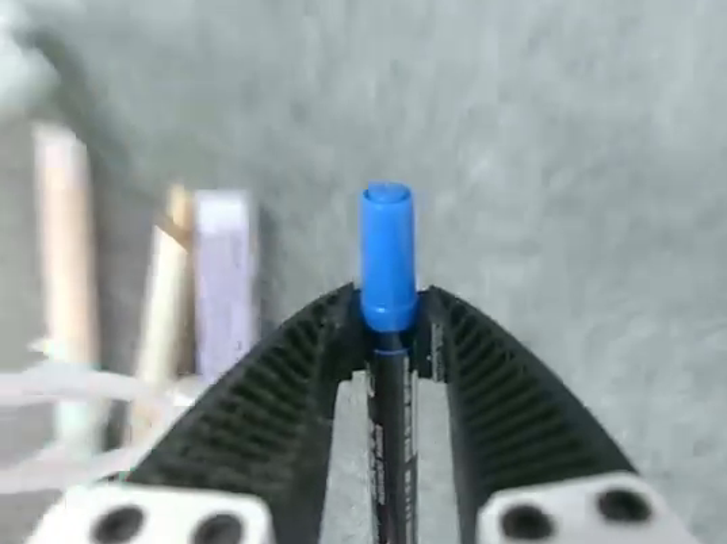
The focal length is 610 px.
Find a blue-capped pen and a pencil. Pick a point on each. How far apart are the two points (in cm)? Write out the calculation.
Blue-capped pen: at (387, 240), depth ≈ 12.2 cm
Pencil: at (163, 301), depth ≈ 19.3 cm
Gap across the image ≈ 7.8 cm
Depth gap = 19.3 − 12.2 = 7.1 cm
Straight-line distance = √(gap across the image² + depth gap²) = √(7.8² + 7.1²) = 10.5 cm
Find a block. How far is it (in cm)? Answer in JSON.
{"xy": [224, 267], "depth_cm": 19.3}
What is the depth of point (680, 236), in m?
0.20
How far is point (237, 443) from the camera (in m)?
0.09
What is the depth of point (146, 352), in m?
0.19
